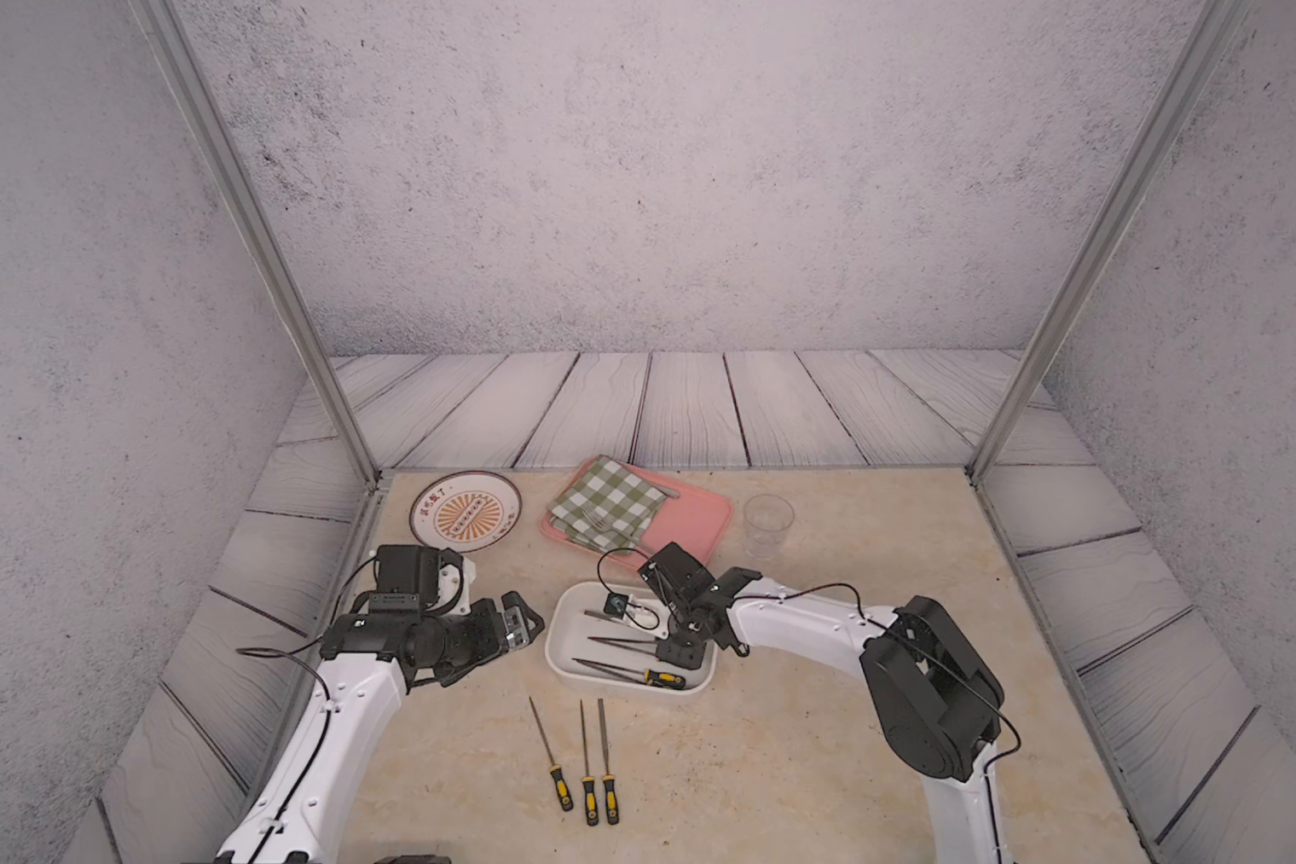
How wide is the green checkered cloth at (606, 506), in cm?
17.9
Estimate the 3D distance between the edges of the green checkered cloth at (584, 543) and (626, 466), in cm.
17.6
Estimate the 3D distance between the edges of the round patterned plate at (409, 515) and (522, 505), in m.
0.203
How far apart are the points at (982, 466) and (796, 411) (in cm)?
38.8
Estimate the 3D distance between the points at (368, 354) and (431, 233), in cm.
25.1
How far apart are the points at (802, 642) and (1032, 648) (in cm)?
59.2
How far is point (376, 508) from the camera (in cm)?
121.6
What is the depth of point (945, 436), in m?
1.221
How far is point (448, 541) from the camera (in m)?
1.129
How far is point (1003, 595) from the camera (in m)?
1.060
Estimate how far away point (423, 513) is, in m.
1.161
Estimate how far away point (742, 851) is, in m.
0.810
